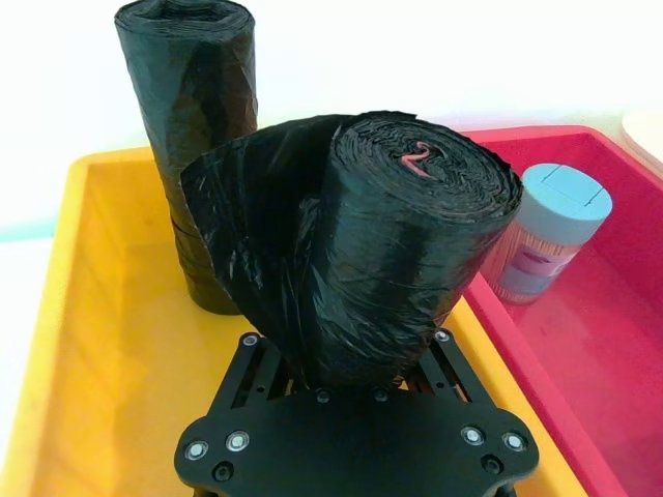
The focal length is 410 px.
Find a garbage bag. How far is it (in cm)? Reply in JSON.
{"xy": [348, 228], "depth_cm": 8.5}
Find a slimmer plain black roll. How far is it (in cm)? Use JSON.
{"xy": [188, 49], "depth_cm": 13.7}
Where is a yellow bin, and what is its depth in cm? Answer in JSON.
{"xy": [130, 361], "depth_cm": 22.4}
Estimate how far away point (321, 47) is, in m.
0.240
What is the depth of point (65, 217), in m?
0.201
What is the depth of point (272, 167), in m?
0.099
